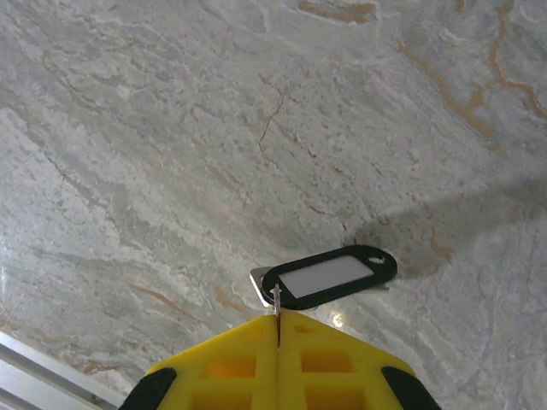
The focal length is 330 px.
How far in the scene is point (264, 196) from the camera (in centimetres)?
12.5

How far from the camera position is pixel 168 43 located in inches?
4.46

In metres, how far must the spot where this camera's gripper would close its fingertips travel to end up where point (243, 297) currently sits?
0.049

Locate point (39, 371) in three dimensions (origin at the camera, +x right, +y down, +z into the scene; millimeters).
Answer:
(-121, 86, 171)

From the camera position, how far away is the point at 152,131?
12.3 centimetres

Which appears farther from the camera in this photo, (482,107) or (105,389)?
(105,389)

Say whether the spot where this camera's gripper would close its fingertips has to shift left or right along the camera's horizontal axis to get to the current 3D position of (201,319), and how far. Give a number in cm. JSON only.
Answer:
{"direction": "left", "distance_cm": 3.3}

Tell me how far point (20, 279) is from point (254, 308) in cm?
11.0

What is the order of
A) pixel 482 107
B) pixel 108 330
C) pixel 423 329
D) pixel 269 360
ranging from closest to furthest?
pixel 269 360 < pixel 482 107 < pixel 423 329 < pixel 108 330

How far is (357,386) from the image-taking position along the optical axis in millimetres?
59

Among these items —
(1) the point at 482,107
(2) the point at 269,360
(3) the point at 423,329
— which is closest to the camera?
(2) the point at 269,360

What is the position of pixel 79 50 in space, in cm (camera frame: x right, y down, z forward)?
(-7.0, -5.5, 11.8)

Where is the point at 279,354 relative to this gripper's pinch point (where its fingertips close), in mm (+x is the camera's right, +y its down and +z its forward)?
(0, -4, -24)

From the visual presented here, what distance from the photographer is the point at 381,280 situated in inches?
4.37

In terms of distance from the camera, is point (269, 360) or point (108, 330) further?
point (108, 330)

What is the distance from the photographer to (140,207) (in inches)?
5.25

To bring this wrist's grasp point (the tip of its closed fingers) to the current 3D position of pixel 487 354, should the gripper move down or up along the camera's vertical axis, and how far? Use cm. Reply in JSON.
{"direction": "down", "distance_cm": 2.5}

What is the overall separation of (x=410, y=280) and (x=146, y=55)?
0.127 metres

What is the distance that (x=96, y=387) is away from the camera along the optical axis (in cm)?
16.7

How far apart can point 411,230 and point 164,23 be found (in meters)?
0.113

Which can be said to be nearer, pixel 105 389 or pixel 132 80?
pixel 132 80

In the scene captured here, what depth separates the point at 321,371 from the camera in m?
0.074

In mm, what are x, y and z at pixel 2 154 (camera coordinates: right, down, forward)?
(-111, -21, 134)

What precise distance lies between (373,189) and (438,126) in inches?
1.15

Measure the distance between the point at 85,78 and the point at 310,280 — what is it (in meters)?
0.108

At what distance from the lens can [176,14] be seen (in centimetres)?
11.0
